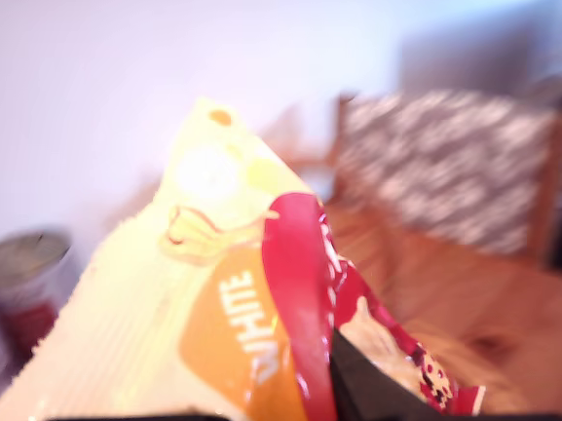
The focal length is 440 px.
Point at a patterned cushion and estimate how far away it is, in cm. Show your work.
Location: (453, 160)
Opposite edges: (345, 138), (537, 185)
Apparent size = sqrt((537 - 345)**2 + (185 - 138)**2) = 198 px
Actual size ~ 26.8 cm
Depth = focal length * actual size / apparent size = 440 * 26.8 / 198 = 59.6 cm
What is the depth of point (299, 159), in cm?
74.6
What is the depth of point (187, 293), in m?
0.091
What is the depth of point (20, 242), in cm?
47.5
